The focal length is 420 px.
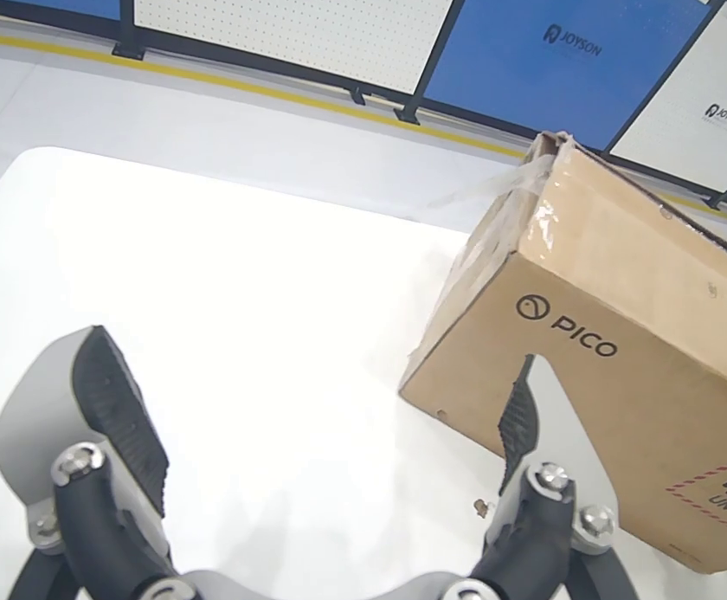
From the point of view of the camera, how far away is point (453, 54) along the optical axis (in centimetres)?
234.7

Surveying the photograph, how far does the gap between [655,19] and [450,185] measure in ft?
5.174

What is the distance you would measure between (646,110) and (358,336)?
10.946 feet

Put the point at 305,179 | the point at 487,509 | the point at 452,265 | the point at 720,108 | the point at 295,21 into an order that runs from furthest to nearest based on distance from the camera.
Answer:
the point at 720,108 → the point at 295,21 → the point at 305,179 → the point at 452,265 → the point at 487,509

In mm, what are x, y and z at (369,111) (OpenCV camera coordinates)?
(33, -1055, 2409)

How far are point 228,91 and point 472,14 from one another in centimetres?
129.4

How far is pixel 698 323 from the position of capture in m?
0.252

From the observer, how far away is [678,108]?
9.520 feet

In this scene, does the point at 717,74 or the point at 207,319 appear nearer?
the point at 207,319

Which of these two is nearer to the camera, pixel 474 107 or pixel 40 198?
pixel 40 198

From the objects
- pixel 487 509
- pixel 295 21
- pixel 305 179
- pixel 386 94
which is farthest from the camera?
pixel 386 94

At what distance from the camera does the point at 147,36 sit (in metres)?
1.893

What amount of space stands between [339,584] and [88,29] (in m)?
2.377

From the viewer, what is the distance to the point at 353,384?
34.4 cm

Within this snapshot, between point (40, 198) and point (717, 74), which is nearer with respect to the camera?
point (40, 198)

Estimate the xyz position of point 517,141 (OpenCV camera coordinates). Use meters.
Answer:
(1.005, -1.040, 2.907)

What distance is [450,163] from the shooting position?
232.1cm

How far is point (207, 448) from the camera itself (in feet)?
0.861

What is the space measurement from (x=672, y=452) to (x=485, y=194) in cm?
208.5

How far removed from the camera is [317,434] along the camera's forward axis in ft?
0.986

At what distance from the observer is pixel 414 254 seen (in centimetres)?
50.0

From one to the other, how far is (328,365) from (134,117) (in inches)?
65.91

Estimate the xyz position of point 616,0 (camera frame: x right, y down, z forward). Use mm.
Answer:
(1327, -1576, 2295)
